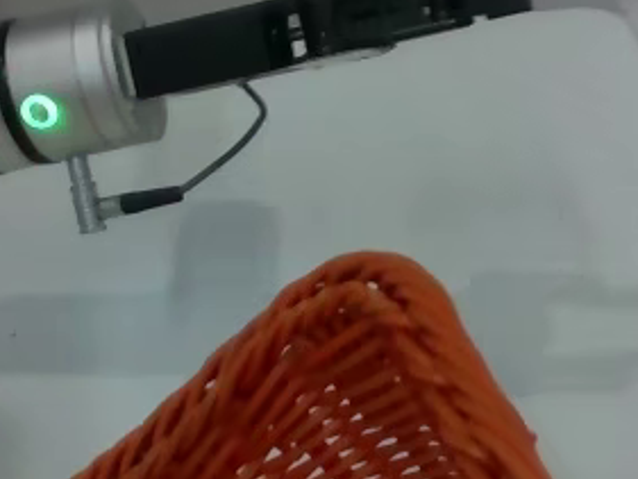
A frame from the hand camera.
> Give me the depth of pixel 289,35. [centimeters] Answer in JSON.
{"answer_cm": 45.5}
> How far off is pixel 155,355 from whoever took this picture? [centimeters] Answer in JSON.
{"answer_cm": 62.5}
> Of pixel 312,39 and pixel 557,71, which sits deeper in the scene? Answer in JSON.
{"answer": "pixel 557,71"}
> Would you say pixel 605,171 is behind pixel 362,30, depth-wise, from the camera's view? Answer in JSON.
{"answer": true}
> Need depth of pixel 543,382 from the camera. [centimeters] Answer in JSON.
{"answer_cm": 59.2}
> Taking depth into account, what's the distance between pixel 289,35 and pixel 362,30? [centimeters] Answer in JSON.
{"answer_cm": 2.6}
